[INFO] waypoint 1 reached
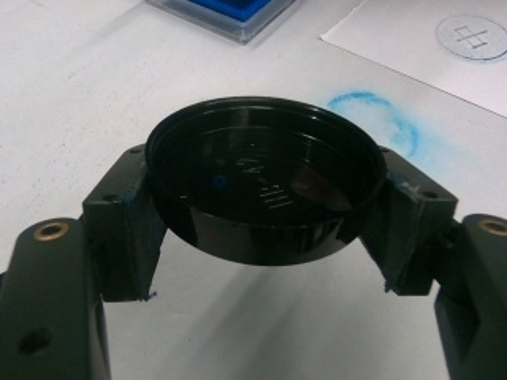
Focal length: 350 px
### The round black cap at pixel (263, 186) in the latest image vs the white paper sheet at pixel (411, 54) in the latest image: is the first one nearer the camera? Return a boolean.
True

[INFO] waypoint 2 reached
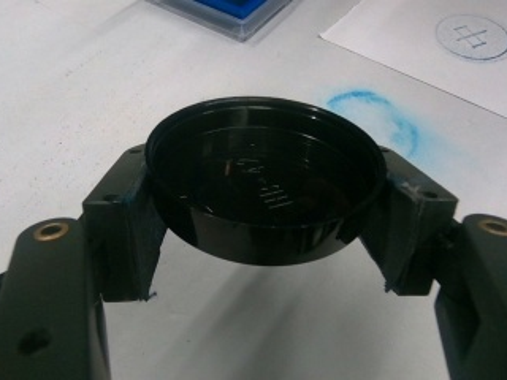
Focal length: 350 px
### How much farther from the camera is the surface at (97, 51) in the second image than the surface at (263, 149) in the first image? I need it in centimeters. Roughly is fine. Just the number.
10

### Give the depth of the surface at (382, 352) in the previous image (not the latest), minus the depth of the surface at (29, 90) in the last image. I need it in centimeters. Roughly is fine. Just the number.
-7

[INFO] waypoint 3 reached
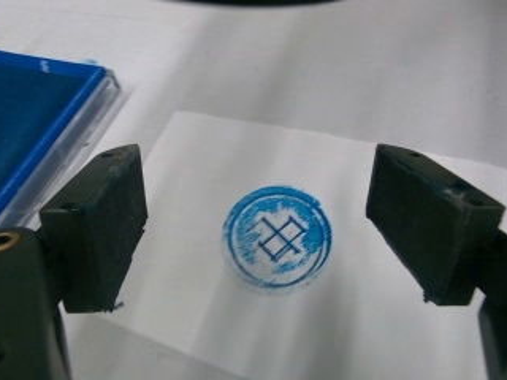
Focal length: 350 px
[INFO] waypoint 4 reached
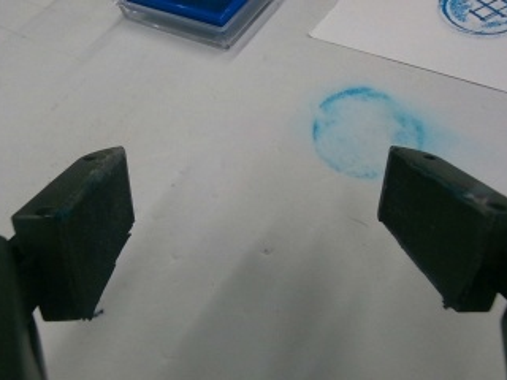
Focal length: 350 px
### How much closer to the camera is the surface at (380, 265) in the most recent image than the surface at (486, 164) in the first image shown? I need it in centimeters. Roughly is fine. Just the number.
3

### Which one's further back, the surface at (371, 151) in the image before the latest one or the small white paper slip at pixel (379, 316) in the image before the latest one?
surface at (371, 151) in the image before the latest one

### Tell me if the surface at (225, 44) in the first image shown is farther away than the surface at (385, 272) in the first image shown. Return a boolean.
True

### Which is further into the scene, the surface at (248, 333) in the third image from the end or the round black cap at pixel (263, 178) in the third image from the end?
surface at (248, 333) in the third image from the end

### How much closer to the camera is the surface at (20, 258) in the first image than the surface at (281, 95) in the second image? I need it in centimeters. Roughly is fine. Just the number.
12

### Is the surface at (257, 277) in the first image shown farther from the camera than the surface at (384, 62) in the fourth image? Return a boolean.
False

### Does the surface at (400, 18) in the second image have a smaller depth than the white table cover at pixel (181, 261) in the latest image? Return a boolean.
False

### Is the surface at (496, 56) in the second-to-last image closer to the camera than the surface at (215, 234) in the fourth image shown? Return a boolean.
False

